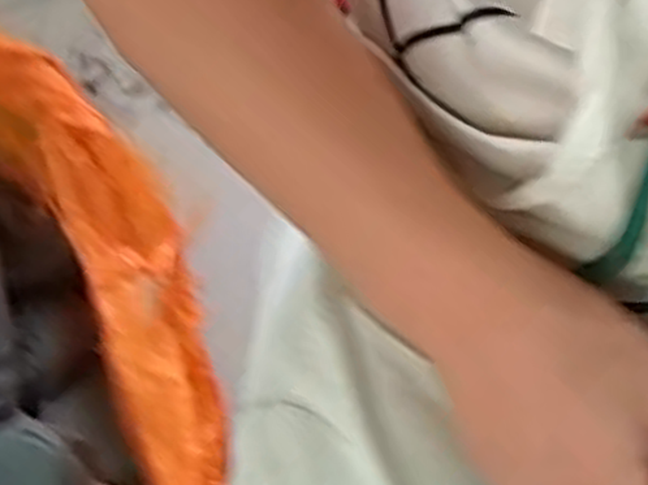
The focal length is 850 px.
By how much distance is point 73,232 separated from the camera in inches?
24.63

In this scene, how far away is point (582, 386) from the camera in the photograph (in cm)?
26.8

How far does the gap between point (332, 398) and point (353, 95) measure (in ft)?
0.420

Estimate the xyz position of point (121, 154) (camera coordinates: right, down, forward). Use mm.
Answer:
(-131, -57, 590)

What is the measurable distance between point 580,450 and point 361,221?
0.107 meters

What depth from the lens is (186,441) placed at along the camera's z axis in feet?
1.706

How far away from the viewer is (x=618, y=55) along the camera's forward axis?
0.203m

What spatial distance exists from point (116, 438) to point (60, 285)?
139mm

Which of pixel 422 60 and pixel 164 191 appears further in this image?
pixel 164 191

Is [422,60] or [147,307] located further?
[147,307]

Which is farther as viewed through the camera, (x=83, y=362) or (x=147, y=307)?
(x=83, y=362)

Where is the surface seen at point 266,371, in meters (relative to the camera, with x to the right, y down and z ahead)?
(-0.025, 0.059, 0.392)

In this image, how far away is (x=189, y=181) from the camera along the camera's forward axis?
1.936ft

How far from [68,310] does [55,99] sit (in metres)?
0.184

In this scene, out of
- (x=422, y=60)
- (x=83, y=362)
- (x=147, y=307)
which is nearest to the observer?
(x=422, y=60)

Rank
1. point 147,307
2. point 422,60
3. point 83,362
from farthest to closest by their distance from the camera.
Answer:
1. point 83,362
2. point 147,307
3. point 422,60

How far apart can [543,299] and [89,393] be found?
1.636 feet

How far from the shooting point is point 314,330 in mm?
363

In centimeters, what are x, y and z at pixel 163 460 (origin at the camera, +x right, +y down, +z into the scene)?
(-9.5, 13.4, 52.7)

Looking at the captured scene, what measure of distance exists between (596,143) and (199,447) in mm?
364

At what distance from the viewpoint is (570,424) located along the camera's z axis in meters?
0.269

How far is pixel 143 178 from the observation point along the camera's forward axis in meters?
0.592

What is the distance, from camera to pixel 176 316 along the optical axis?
555 millimetres
